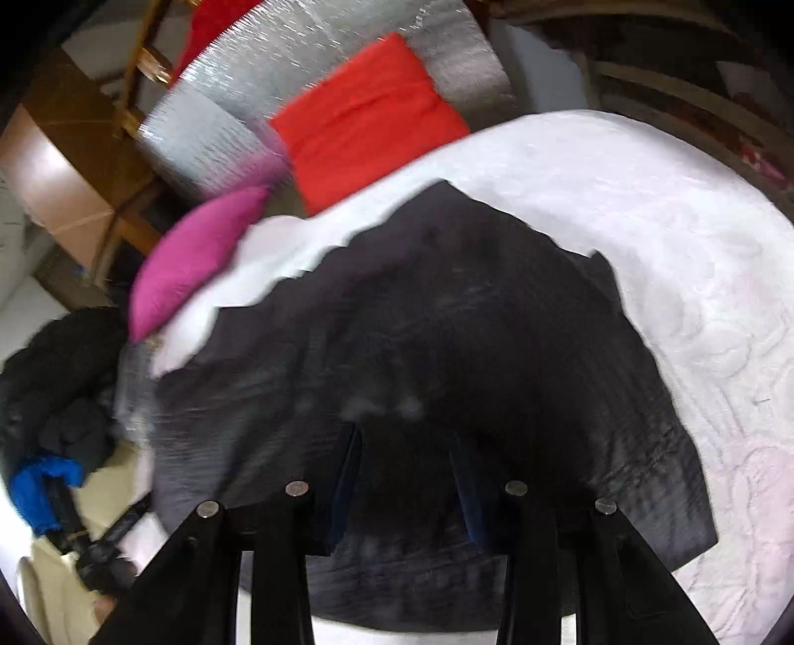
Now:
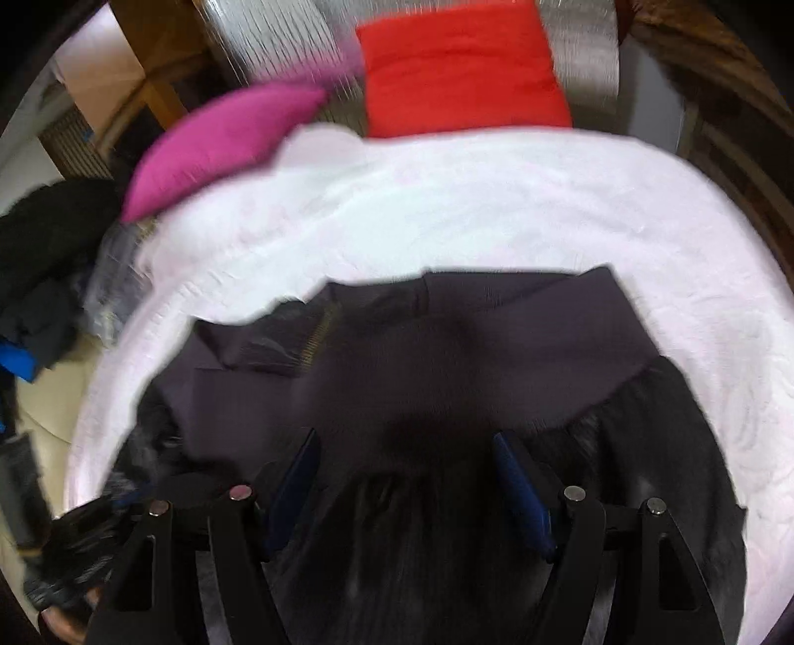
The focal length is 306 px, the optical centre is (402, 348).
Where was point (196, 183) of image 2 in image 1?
[182, 296]
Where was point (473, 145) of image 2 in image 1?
[384, 189]
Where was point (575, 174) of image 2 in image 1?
[467, 174]
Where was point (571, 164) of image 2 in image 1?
[465, 167]
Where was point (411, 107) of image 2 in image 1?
[333, 175]
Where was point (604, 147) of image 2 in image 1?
[498, 135]
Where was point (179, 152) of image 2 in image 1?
[160, 273]
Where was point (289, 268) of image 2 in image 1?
hidden
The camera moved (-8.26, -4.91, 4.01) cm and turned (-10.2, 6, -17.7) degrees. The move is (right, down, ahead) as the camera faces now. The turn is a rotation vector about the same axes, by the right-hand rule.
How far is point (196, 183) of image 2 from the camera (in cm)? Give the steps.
In image 1: (182, 296)
Lens distortion: too large to triangulate
Depth by eye ~ 39.4 cm
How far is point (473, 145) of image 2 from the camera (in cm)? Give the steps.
In image 1: (384, 189)
Lens distortion: too large to triangulate
Depth by eye ~ 36.3 cm
